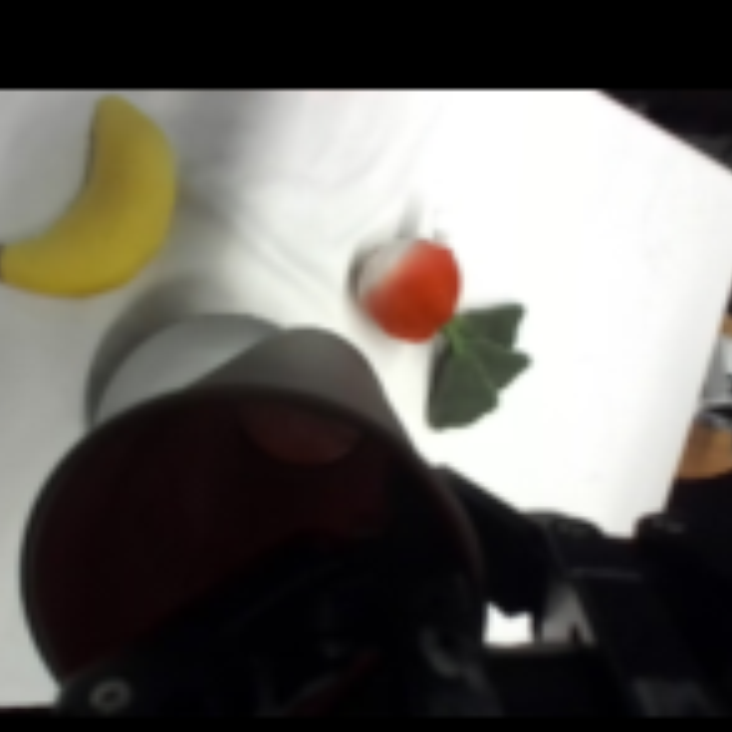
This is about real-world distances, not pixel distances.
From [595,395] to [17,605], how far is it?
23.30 inches

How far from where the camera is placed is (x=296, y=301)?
487 mm

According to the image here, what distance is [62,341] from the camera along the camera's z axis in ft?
1.32

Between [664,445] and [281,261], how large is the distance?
55.1 centimetres

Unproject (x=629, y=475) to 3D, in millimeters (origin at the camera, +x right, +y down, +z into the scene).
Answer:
(314, 133, 736)

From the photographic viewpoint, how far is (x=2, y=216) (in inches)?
14.84

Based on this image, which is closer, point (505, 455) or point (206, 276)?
point (206, 276)

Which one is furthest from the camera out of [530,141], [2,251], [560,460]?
[560,460]

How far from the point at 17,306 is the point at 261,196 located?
0.621 feet

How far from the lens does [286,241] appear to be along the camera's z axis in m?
0.48

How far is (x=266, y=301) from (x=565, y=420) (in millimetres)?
367

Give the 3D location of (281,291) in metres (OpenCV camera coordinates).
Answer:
(-0.068, -0.059, 0.479)

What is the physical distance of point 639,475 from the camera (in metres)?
0.74

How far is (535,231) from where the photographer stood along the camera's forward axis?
1.981ft

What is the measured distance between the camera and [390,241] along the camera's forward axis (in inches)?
20.58

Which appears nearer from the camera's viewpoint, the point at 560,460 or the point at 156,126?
the point at 156,126

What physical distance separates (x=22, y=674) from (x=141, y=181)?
36.9 centimetres

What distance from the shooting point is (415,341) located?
491 mm

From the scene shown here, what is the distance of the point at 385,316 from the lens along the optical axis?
48.0 cm

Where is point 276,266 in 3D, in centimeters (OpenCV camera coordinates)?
(-7.1, -7.8, 47.5)

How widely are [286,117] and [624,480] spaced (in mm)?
561

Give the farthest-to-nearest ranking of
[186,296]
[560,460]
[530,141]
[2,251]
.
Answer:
[560,460], [530,141], [186,296], [2,251]

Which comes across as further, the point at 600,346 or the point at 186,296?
the point at 600,346
